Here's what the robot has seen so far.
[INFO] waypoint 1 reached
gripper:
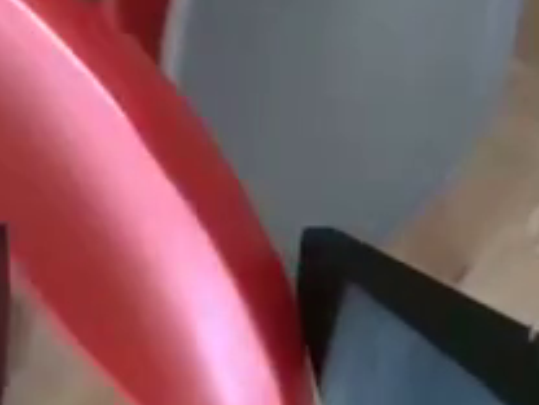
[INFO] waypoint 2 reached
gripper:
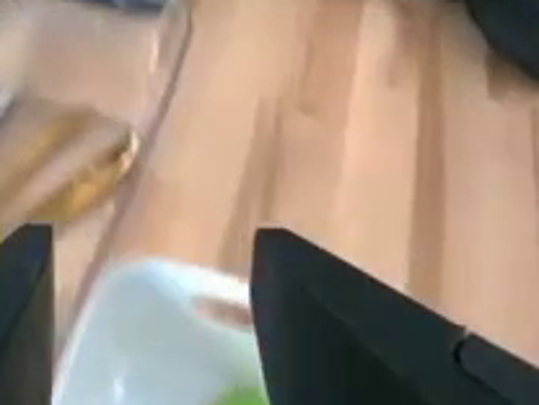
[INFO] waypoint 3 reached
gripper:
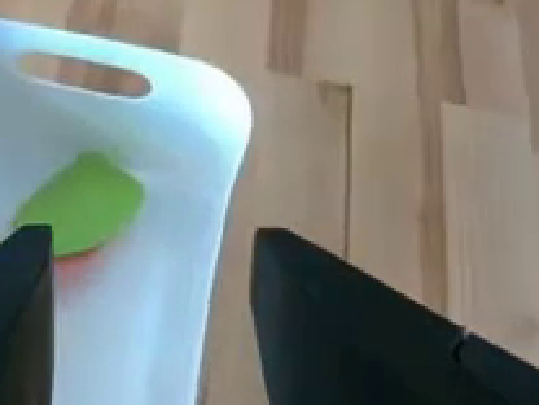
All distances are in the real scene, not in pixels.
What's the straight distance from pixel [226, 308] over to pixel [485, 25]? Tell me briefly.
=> Close to 21.6cm.
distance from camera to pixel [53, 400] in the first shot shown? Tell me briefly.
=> 25.5cm, roughly.
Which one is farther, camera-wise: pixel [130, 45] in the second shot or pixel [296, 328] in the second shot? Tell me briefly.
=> Pixel [130, 45] in the second shot sits farther back.
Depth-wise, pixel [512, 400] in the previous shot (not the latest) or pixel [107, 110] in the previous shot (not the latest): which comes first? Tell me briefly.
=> Pixel [512, 400] in the previous shot (not the latest), I think.
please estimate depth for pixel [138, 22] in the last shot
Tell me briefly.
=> That's 42.2cm.
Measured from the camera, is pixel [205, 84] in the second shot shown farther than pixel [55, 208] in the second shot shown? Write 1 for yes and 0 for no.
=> 1
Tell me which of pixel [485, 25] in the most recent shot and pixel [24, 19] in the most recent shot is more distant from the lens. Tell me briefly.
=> I'd go with pixel [485, 25] in the most recent shot.
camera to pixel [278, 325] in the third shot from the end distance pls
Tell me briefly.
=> Maybe 10.5cm.
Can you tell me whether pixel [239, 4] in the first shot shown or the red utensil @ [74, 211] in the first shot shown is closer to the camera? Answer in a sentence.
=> The red utensil @ [74, 211] in the first shot shown sits closer.
